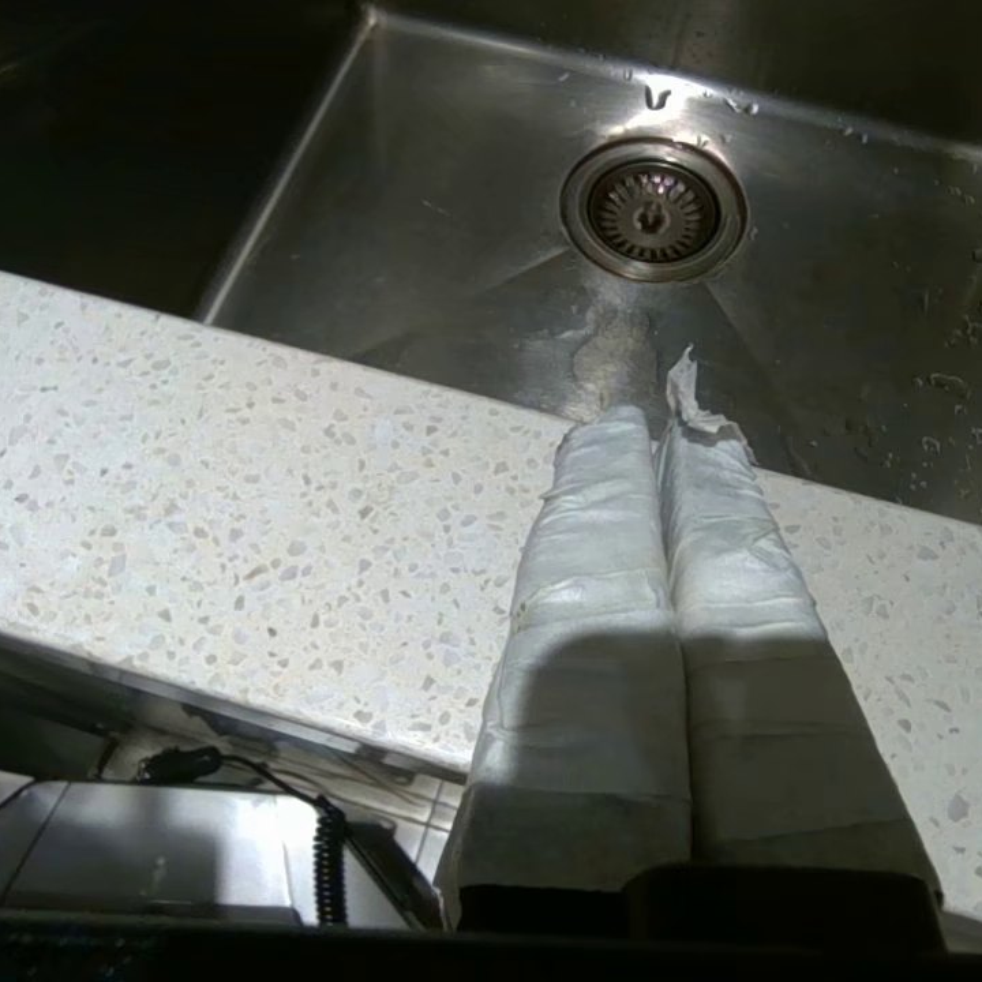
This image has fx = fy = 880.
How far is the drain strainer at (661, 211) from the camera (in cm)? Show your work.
True size ≈ 11.7 cm
Endpoints: (562, 211), (741, 211)
Size in pixels = 741 - 562 = 179 px
Distance from the camera = focal length · true size / size in pixels = 880 · 11.7 / 179 = 57.5 cm
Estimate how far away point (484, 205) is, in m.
0.576
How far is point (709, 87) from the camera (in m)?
0.612
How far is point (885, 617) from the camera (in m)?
0.218
